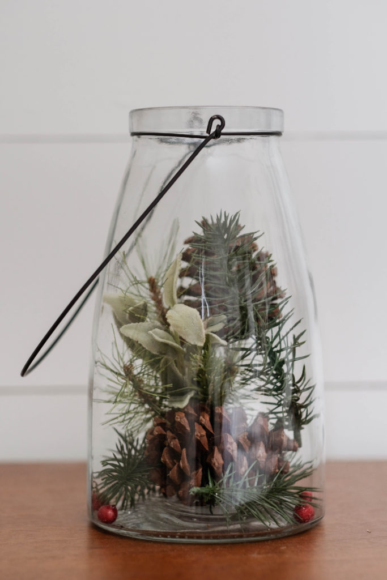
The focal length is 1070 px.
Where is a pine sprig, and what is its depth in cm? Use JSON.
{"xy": [247, 319], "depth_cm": 58.4}
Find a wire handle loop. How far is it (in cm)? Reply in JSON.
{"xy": [113, 251], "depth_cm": 59.3}
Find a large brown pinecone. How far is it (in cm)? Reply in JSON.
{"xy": [212, 448], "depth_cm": 57.6}
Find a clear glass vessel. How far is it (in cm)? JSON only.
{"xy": [207, 343], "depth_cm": 57.9}
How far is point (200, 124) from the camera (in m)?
0.594
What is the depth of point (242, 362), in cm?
58.5
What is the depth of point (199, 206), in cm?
60.0
